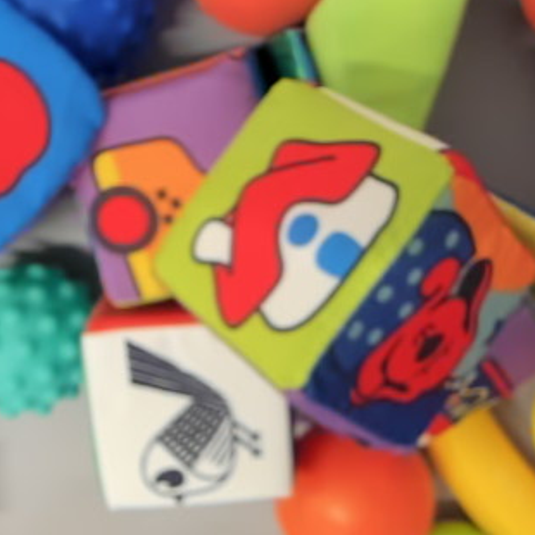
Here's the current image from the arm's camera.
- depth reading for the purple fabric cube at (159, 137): 12.4in
